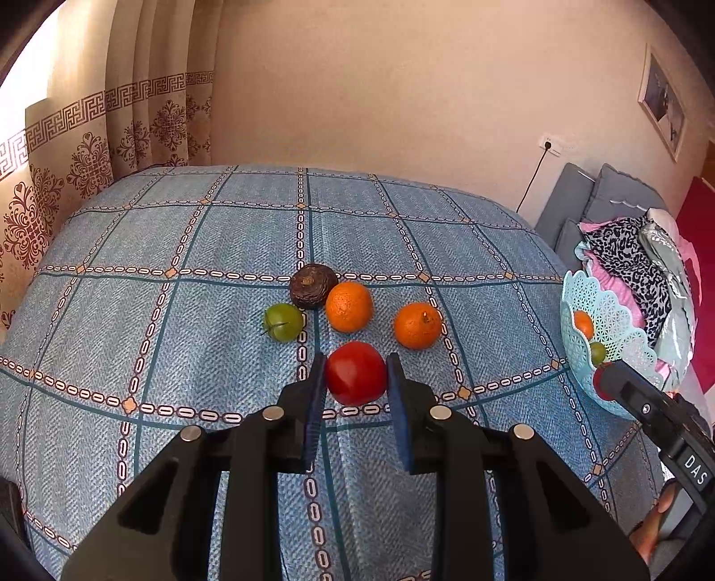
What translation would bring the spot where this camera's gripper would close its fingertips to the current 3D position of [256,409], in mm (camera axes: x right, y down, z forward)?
(-64, 41, 31)

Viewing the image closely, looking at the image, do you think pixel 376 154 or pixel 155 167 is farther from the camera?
pixel 376 154

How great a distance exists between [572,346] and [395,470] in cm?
20.0

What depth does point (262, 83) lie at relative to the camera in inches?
29.55

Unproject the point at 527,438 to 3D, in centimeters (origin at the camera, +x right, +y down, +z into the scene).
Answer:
(5.0, 4.2, 5.9)

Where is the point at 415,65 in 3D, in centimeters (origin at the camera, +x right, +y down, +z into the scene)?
(23.4, -86.2, 75.9)

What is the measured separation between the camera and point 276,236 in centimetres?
28.5

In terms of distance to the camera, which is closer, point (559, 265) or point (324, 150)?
point (559, 265)

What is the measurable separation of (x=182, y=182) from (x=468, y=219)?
457mm

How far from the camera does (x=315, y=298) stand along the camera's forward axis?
0.219 metres

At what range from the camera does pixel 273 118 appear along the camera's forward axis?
2.830ft

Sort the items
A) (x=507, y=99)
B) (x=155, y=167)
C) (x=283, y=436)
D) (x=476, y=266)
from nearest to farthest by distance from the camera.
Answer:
(x=283, y=436), (x=476, y=266), (x=155, y=167), (x=507, y=99)

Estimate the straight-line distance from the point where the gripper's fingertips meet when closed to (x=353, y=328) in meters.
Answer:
0.079

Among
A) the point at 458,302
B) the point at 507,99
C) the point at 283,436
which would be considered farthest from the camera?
the point at 507,99

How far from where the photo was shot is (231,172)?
392mm

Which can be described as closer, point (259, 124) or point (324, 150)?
point (259, 124)

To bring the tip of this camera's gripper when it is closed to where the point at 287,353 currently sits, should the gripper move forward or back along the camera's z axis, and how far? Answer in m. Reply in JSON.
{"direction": "forward", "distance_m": 0.067}

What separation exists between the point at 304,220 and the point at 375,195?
0.483ft

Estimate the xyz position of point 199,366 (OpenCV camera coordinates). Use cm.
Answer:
(-10.8, 5.1, 16.6)

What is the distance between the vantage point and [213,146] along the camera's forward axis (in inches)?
35.11

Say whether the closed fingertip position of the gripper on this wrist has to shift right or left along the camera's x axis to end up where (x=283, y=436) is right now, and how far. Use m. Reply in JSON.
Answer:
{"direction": "left", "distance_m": 0.021}

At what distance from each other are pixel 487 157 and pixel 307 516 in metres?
1.370

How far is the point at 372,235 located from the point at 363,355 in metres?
0.230

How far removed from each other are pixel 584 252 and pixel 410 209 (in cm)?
129.9

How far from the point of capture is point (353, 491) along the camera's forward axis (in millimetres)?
136

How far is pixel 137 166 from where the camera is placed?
435 mm

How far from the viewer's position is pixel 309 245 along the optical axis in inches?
11.23
